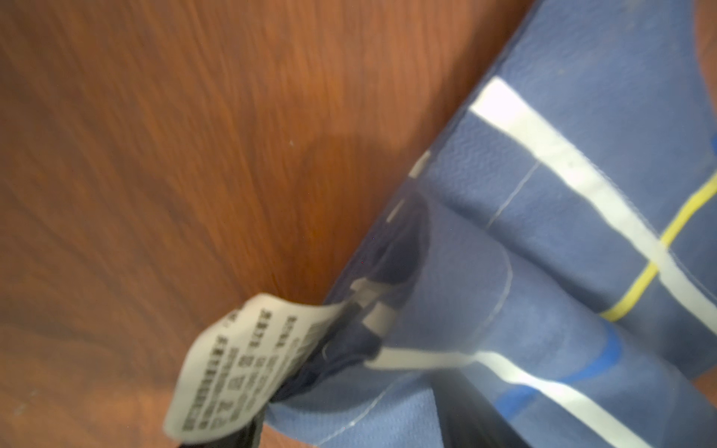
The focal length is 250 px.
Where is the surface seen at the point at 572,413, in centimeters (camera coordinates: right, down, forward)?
(9.4, 7.6, 10.8)

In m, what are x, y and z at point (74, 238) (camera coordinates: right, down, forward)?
(-0.076, 0.003, 0.068)

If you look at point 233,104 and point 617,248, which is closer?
point 233,104

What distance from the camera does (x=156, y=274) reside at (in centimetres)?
7.6

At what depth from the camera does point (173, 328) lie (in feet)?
0.275

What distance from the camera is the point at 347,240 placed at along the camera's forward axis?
0.082m

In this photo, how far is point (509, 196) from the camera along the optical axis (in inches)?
3.05

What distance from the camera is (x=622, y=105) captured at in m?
0.072

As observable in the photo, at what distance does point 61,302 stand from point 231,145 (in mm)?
69

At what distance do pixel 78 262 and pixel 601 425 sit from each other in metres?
0.210

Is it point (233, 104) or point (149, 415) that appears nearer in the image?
point (233, 104)

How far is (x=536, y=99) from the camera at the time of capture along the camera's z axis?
0.225ft

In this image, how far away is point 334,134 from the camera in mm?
69

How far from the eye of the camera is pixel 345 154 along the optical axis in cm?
7.1

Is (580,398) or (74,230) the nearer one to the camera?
(74,230)

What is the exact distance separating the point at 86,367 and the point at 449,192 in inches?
5.14

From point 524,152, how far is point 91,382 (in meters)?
0.159

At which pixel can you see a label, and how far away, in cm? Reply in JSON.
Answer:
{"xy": [241, 369], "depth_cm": 6.2}
